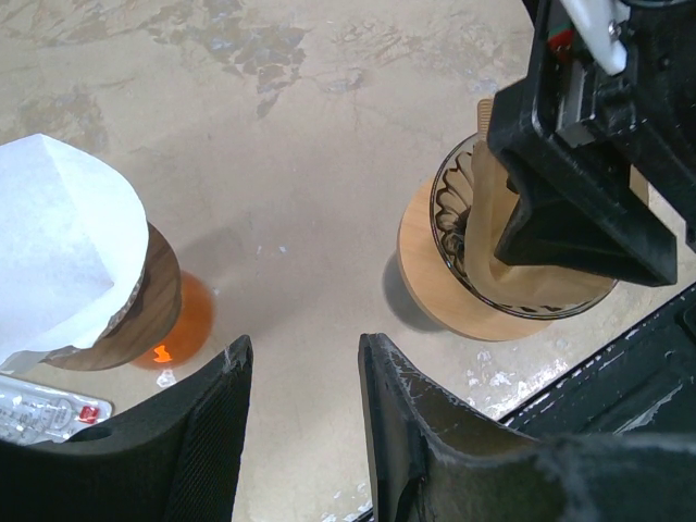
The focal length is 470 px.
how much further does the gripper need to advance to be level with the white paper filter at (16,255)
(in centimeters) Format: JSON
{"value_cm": 8.1}
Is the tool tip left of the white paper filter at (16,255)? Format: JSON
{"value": false}
